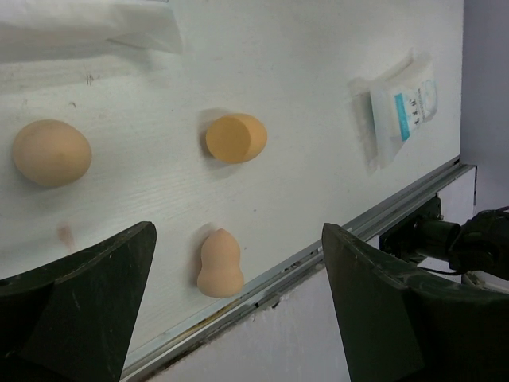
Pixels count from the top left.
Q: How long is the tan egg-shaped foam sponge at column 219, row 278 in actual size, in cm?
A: About 5.5 cm.
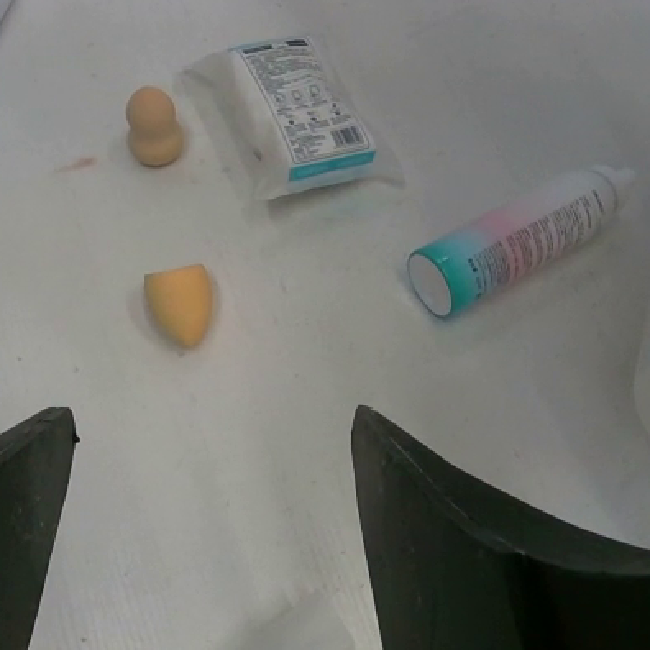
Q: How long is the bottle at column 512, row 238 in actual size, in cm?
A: About 15.4 cm.
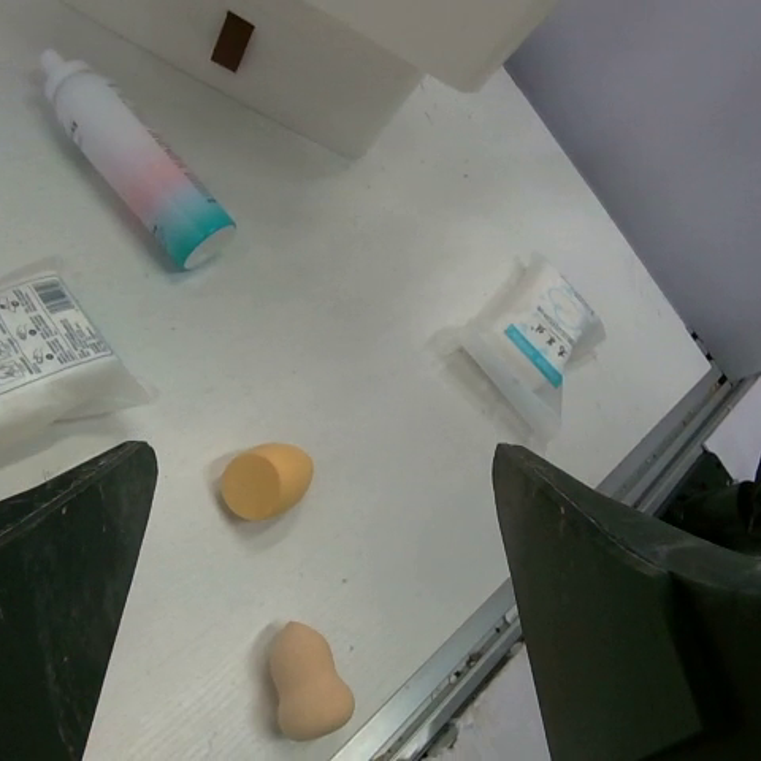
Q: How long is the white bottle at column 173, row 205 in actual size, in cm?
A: About 16.1 cm.
